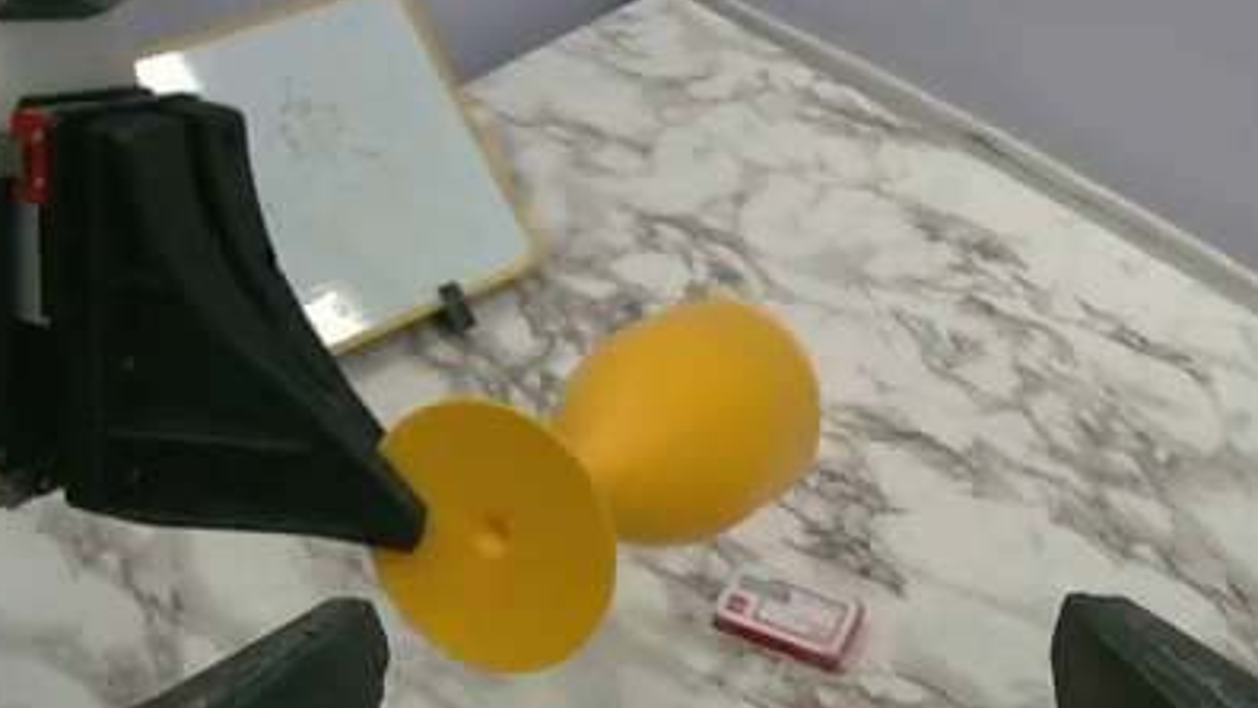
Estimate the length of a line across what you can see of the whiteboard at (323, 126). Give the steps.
Physical size ≈ 21.1 cm
Edges: (261, 15), (428, 315)
Size in pixels = sqrt((428 - 261)^2 + (315 - 15)^2) = 343 px
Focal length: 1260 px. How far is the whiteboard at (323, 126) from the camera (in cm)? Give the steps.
Depth = focal length * physical size / size in pixels = 1260 * 21.1 / 343 = 77.5 cm
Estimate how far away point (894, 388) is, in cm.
75.8
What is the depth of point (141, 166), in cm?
28.4
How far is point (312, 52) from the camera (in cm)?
76.7
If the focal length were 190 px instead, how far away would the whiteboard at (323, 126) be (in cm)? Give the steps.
Depth = focal length * physical size / size in pixels = 190 * 21.1 / 343 = 11.7 cm
